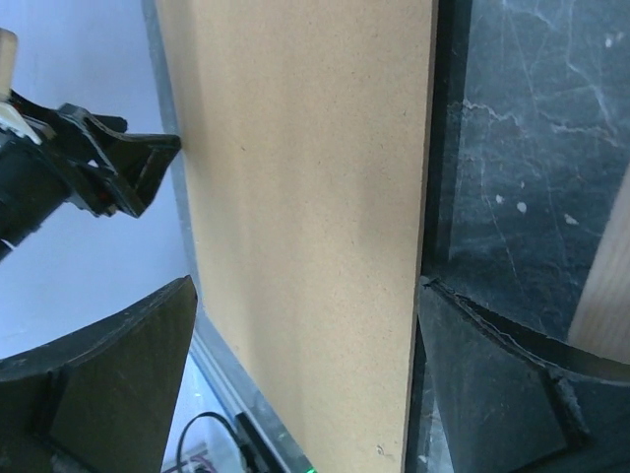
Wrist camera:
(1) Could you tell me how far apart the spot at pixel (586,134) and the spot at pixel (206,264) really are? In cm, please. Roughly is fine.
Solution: 37
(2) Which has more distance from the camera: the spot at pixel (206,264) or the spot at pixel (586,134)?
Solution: spot at pixel (206,264)
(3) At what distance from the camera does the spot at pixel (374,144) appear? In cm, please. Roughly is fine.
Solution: 16
